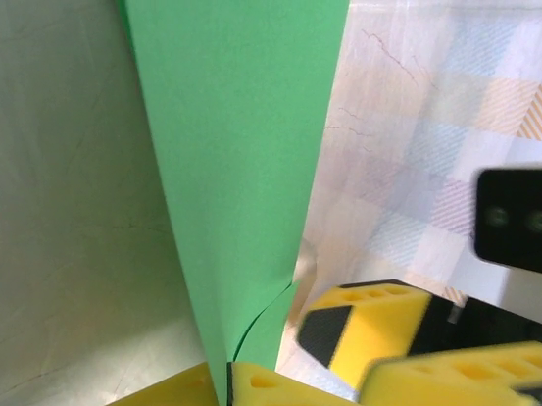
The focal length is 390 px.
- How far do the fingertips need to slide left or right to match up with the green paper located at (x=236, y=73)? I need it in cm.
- right: 0.2 cm
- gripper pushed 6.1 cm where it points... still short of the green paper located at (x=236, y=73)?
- no
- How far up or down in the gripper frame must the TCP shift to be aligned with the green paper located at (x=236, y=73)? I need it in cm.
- up: 6.7 cm
